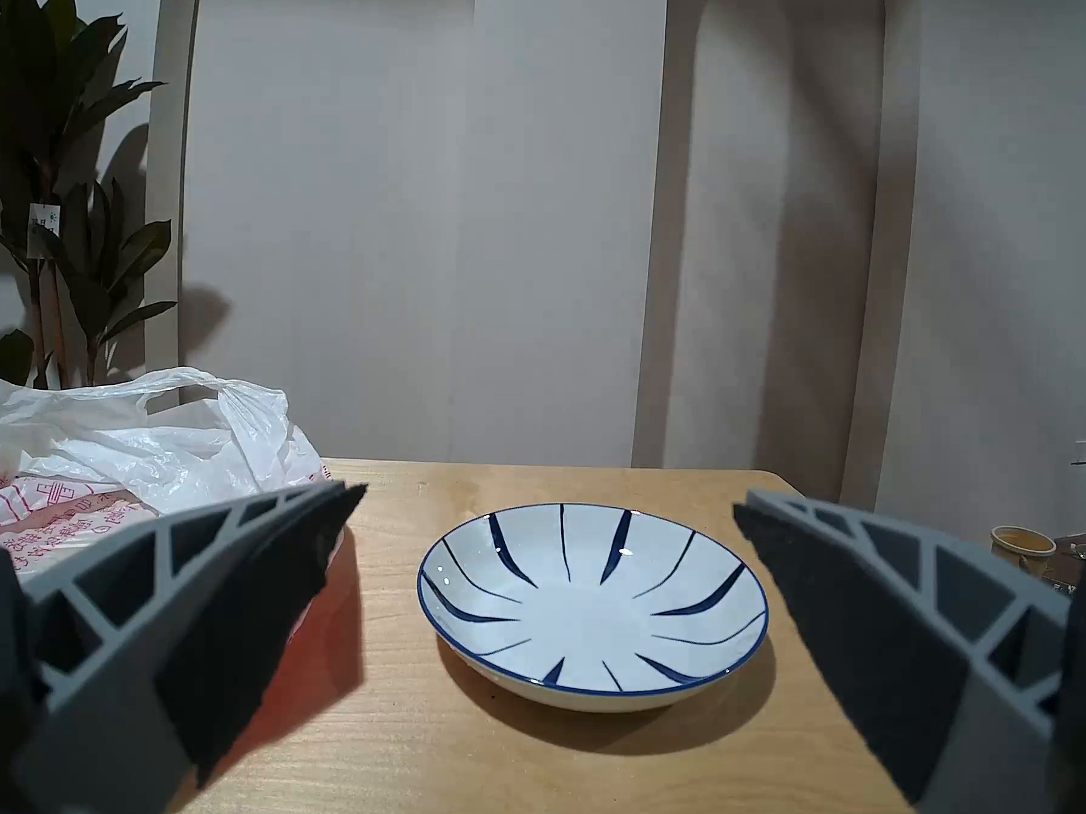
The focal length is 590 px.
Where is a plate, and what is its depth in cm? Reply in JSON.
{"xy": [577, 605], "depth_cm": 36.9}
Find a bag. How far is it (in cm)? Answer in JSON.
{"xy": [28, 471], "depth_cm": 43.6}
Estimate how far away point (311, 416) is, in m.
1.72
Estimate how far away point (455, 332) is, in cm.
165.7
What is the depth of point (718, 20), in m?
1.73
